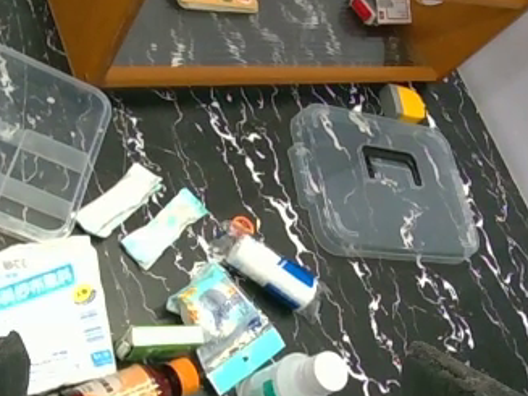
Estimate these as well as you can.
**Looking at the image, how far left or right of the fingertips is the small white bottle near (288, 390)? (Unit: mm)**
Right by 52 millimetres

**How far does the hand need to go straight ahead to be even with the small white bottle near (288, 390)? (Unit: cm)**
14.8 centimetres

